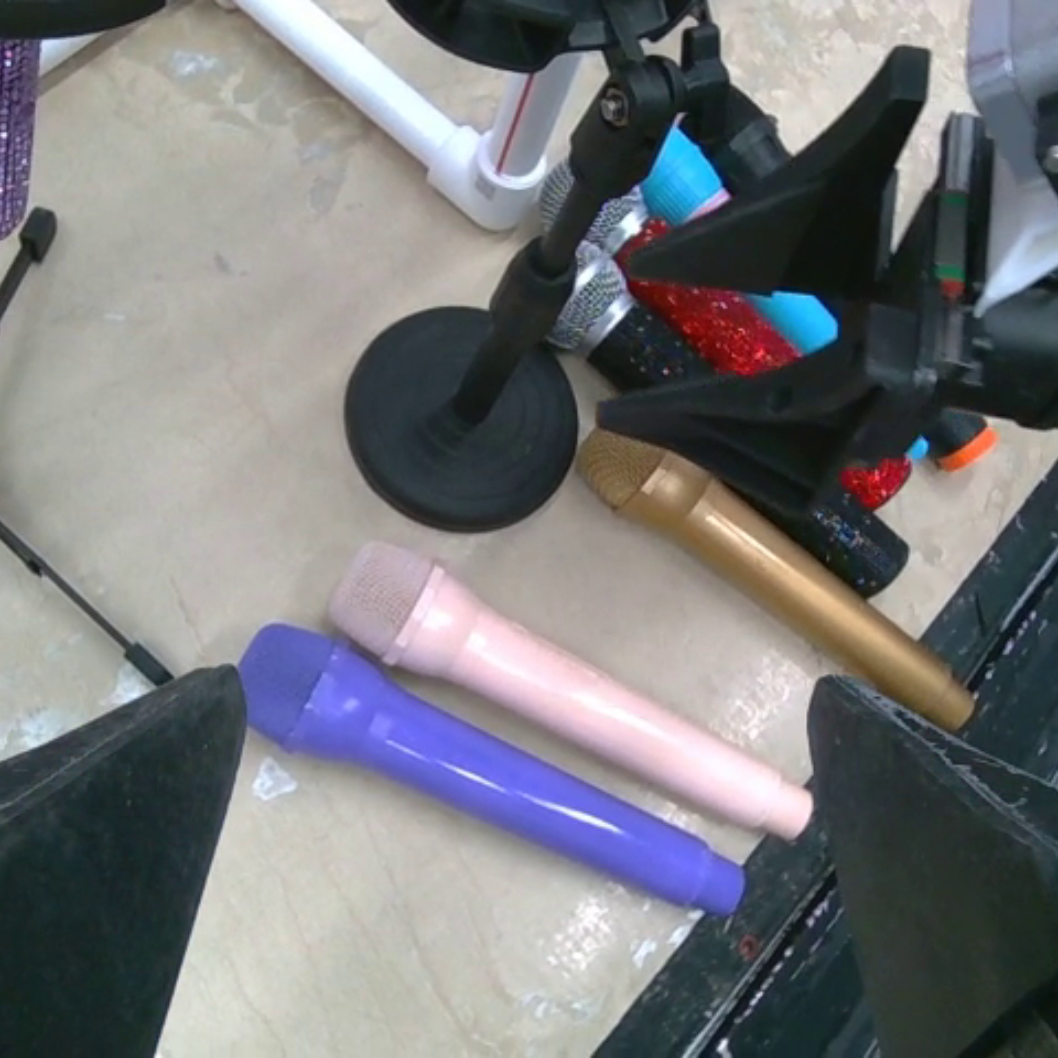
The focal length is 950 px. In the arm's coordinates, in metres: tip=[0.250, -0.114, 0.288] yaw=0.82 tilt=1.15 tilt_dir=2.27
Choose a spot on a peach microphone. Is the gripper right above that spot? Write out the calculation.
Peach microphone: at (406, 611)
Where the gripper would land: (387, 768)
Gap right in the picture ≈ 0.003 m
Gap up in the picture ≈ 0.060 m
Picture right, in the arm's axes = (cos(yaw), sin(yaw)) = (cos(0.82), sin(0.82)) = (0.682, 0.731)
Picture up, in the arm's axes = (-sin(yaw), cos(yaw)) = (-0.731, 0.682)
Move = gap right * picture right + gap up * picture up = 0.003 * (0.682, 0.731) + 0.060 * (-0.731, 0.682) = (-0.042, 0.043) m
Goal = tip + move = (0.250, -0.114) + (-0.042, 0.043) = (0.208, -0.071) m
Length of the move = sqrt((-0.042)^2 + 0.043^2) = 0.060 m
Lined up (within 0.02 m)? 0.060 >= 0.02, so no
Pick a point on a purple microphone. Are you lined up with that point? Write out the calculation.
Purple microphone: at (336, 715)
Where the gripper would land: (387, 768)
Gap right in the picture ≈ -0.022 m
Gap up in the picture ≈ 0.019 m
Picture right, in the arm's axes = (cos(yaw), sin(yaw)) = (cos(0.82), sin(0.82)) = (0.682, 0.731)
Picture up, in the arm's axes = (-sin(yaw), cos(yaw)) = (-0.731, 0.682)
Move = gap right * picture right + gap up * picture up = -0.022 * (0.682, 0.731) + 0.019 * (-0.731, 0.682) = (-0.029, -0.003) m
Goal = tip + move = (0.250, -0.114) + (-0.029, -0.003) = (0.221, -0.117) m
Length of the move = sqrt((-0.029)^2 + (-0.003)^2) = 0.029 m
Lined up (within 0.02 m)? 0.029 >= 0.02, so no
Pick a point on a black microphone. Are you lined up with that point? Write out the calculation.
Black microphone: at (609, 329)
Where the gripper would land: (387, 768)
Gap right in the picture ≈ 0.090 m
Gap up in the picture ≈ 0.203 m
Picture right, in the arm's axes = (cos(yaw), sin(yaw)) = (cos(0.82), sin(0.82)) = (0.682, 0.731)
Picture up, in the arm's axes = (-sin(yaw), cos(yaw)) = (-0.731, 0.682)
Move = gap right * picture right + gap up * picture up = 0.090 * (0.682, 0.731) + 0.203 * (-0.731, 0.682) = (-0.087, 0.204) m
Goal = tip + move = (0.250, -0.114) + (-0.087, 0.204) = (0.163, 0.090) m
Length of the move = sqrt((-0.087)^2 + 0.204^2) = 0.222 m
Lined up (within 0.02 m)? 0.222 >= 0.02, so no
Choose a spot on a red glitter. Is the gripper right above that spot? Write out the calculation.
Red glitter: at (713, 318)
Where the gripper would land: (387, 768)
Gap right in the picture ≈ 0.145 m
Gap up in the picture ≈ 0.219 m
Picture right, in the arm's axes = (cos(yaw), sin(yaw)) = (cos(0.82), sin(0.82)) = (0.682, 0.731)
Picture up, in the arm's axes = (-sin(yaw), cos(yaw)) = (-0.731, 0.682)
Move = gap right * picture right + gap up * picture up = 0.145 * (0.682, 0.731) + 0.219 * (-0.731, 0.682) = (-0.061, 0.255) m
Goal = tip + move = (0.250, -0.114) + (-0.061, 0.255) = (0.189, 0.141) m
Length of the move = sqrt((-0.061)^2 + 0.255^2) = 0.262 m
Lined up (within 0.02 m)? 0.262 >= 0.02, so no
